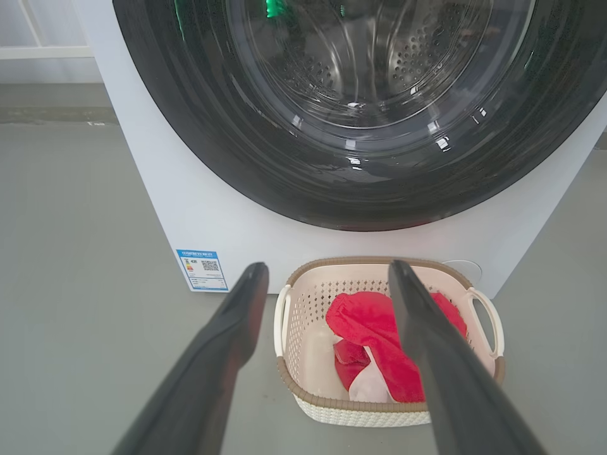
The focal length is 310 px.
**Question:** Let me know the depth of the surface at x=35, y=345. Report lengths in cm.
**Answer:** 57.1cm

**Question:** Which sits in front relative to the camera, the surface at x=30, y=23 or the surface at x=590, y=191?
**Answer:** the surface at x=590, y=191

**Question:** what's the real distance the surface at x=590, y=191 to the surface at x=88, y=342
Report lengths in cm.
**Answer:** 143.8cm

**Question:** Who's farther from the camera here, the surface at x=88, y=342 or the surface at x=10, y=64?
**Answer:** the surface at x=10, y=64

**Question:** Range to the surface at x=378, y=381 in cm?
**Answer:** 43.4cm

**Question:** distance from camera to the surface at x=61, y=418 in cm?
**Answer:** 47.6cm

